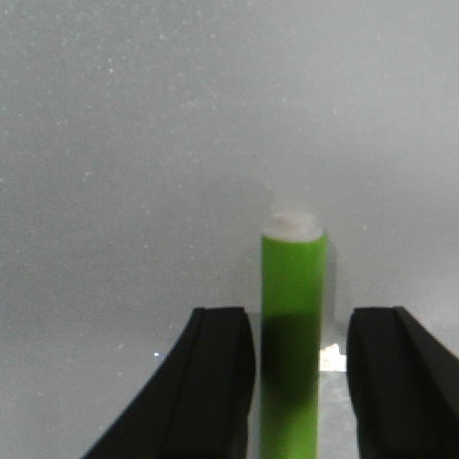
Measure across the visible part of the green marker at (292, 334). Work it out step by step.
Actual span ≈ 1.4 cm
Endpoints: (262, 334), (319, 335)
Span in the image = √((319 - 262)² + (335 - 334)²) = 57 px
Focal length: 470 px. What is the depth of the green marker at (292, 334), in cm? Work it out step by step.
Distance = focal length × actual span / span in the image = 470 × 1.4 / 57 = 11.5 cm
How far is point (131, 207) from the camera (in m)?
0.121
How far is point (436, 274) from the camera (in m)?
0.128
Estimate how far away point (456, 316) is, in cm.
13.0
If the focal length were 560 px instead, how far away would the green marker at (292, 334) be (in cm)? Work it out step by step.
Distance = focal length × actual span / span in the image = 560 × 1.4 / 57 = 13.8 cm
